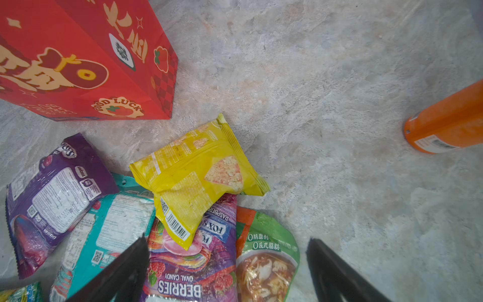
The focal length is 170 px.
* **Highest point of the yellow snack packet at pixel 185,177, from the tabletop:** 7.7 cm.
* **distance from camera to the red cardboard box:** 14.7 cm.
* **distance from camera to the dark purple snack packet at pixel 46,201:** 22.1 cm.
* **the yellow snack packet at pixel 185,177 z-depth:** 18.4 cm.
